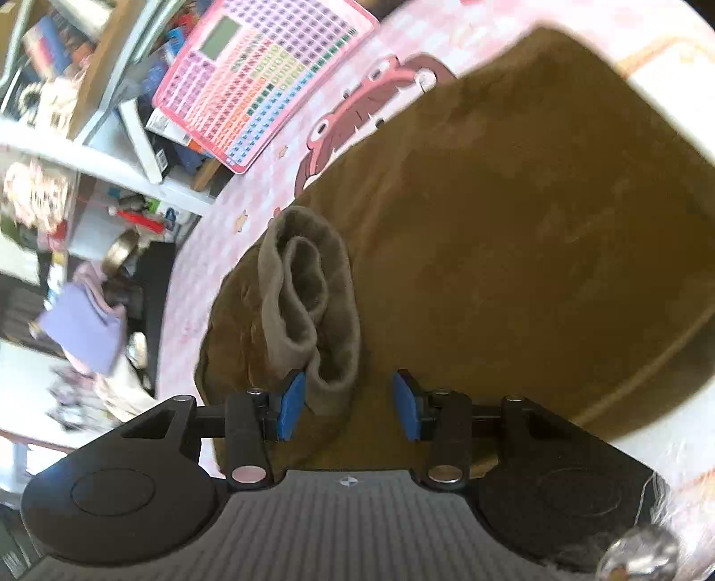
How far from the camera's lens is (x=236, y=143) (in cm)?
44.7

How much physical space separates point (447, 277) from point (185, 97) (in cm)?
48.8

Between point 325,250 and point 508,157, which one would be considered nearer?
point 508,157

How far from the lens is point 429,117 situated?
180 millimetres

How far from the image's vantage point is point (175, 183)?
54.5 centimetres

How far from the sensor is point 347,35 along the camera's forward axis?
328mm

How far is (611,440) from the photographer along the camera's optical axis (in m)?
0.084

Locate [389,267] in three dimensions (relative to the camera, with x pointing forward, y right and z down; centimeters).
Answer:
(18.3, 2.4, -1.7)

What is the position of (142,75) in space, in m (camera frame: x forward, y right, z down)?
(0.406, -0.355, -0.390)

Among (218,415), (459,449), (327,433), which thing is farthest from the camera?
(327,433)

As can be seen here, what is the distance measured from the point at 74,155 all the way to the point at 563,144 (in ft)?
2.222

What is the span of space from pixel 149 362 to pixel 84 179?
18.36 inches

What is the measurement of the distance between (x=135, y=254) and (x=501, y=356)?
35.14 inches

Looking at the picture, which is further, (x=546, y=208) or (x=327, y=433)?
(x=327, y=433)

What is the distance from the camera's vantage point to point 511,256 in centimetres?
13.4

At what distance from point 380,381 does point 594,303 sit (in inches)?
4.35

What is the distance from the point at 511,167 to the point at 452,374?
0.334ft

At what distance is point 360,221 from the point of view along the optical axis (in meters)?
0.206

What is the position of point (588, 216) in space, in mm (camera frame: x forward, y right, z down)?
(107, 99, -33)

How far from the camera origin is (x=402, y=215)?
0.597ft

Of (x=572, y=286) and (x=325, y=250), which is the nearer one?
(x=572, y=286)

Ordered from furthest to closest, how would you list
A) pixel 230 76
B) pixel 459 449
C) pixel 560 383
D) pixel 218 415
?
1. pixel 230 76
2. pixel 560 383
3. pixel 218 415
4. pixel 459 449

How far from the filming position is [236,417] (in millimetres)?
79
